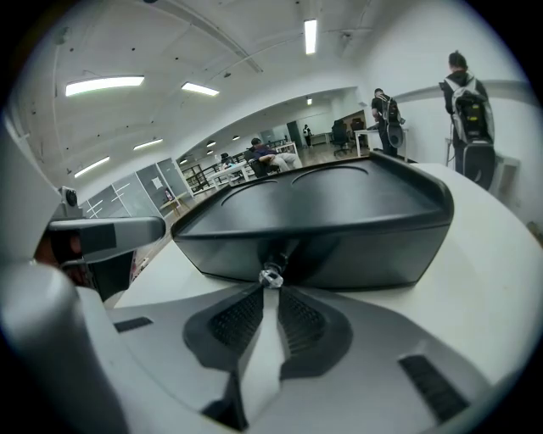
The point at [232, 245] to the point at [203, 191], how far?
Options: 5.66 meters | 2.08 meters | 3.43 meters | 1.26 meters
5.66 meters

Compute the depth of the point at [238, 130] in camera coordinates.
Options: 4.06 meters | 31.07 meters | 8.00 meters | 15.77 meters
4.06 meters

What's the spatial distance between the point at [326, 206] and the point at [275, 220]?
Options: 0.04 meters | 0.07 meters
0.04 meters

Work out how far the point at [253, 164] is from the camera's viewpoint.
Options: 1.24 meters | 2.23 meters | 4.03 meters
2.23 meters

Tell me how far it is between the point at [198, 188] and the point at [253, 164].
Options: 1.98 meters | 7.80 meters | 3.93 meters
3.93 meters

